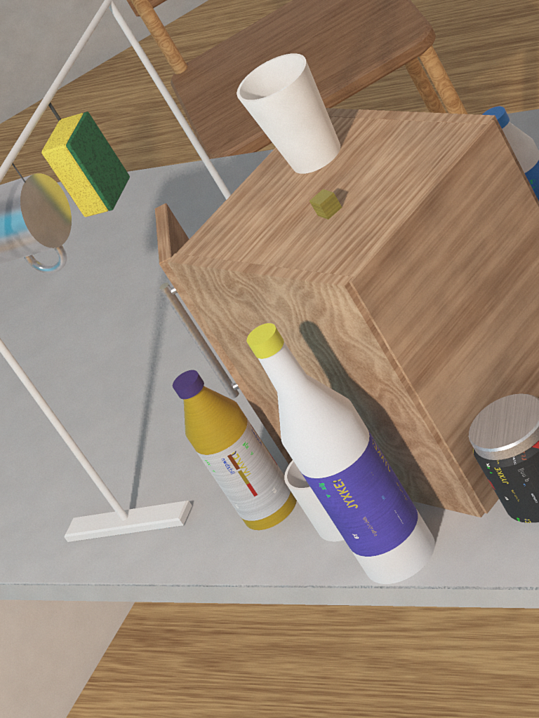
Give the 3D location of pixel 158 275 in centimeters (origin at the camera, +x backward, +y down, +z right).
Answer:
(-274.0, -11.0, -14.5)

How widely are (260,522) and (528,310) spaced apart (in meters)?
0.374

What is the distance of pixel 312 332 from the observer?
2.000m

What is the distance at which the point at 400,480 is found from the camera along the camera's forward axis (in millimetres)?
2111

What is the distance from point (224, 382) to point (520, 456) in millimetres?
434

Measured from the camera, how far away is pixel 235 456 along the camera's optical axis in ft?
7.067

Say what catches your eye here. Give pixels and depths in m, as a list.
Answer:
- bottle (344,467): 1.960 m
- jar (510,453): 1.955 m

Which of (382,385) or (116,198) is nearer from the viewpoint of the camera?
(382,385)

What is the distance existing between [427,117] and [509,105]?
211.1cm

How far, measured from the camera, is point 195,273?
2.068 metres

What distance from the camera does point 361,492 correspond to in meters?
1.979

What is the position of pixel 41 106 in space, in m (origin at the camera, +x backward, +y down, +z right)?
(-2.317, -0.281, -0.253)

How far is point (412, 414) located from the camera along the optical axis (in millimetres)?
1993

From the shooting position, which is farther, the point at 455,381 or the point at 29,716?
the point at 29,716

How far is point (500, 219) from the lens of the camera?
2.017m

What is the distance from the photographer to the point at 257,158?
2856 mm

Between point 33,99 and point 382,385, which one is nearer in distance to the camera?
point 382,385

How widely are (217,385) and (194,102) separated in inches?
52.94
